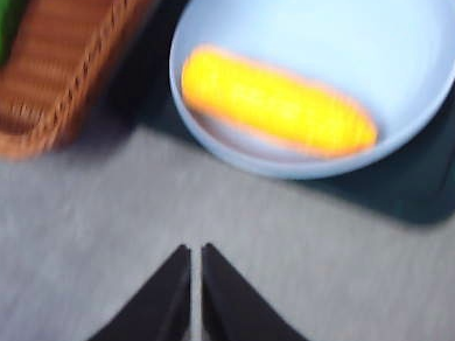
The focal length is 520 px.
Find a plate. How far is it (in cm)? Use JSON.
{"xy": [345, 5], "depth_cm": 39.7}
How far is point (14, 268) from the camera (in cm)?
38.3
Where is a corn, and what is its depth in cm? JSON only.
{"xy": [294, 111], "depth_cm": 33.1}
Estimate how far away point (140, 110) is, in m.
0.412
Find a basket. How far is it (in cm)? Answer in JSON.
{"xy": [25, 110], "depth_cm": 43.6}
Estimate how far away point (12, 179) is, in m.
0.422
